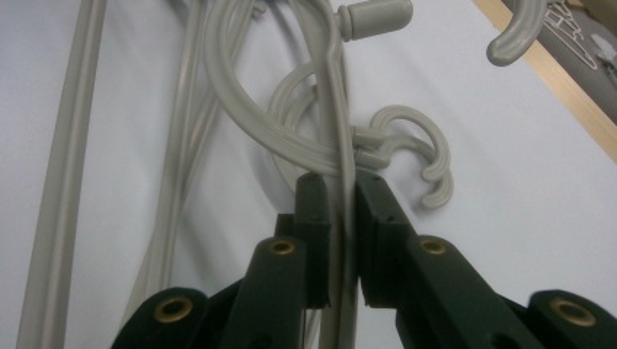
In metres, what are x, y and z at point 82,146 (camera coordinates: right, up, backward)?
(-0.133, 0.017, -0.185)

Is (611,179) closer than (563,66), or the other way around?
(611,179)

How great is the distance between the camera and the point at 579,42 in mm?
1674

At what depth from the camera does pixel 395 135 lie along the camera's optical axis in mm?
245

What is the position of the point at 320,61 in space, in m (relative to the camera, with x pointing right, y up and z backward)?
(0.004, 0.033, -0.094)

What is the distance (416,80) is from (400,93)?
26mm

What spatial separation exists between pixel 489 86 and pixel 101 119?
330 millimetres

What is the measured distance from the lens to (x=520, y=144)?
0.29 metres

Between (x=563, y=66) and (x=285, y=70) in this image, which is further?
(x=563, y=66)

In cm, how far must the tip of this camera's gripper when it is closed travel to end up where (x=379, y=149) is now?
12.5

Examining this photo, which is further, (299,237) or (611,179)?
(611,179)

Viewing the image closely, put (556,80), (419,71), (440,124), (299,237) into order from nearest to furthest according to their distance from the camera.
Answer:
1. (299,237)
2. (440,124)
3. (419,71)
4. (556,80)

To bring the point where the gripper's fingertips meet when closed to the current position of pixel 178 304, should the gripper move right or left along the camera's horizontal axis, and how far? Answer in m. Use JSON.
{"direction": "left", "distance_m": 0.032}

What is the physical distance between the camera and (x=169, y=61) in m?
0.23

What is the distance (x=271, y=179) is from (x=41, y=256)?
0.13m

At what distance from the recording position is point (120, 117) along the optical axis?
0.20 m

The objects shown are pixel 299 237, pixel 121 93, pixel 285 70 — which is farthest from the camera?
pixel 285 70

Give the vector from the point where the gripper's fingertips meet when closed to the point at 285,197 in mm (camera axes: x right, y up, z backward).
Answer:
(-23, -8, -94)

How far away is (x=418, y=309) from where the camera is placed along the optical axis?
6.4cm

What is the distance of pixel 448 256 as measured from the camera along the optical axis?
6.6 cm

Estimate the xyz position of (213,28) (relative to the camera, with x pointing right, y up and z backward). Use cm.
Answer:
(-3.0, 4.6, -9.9)

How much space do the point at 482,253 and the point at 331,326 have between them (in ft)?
0.61

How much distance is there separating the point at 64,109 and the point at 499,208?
31.1 centimetres

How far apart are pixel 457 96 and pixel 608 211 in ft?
0.55

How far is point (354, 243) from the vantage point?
8.8 cm

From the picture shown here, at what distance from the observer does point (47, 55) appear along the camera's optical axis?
0.664 ft

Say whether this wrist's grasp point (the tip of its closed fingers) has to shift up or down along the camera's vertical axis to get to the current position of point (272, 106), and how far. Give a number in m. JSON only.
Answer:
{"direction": "up", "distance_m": 0.054}
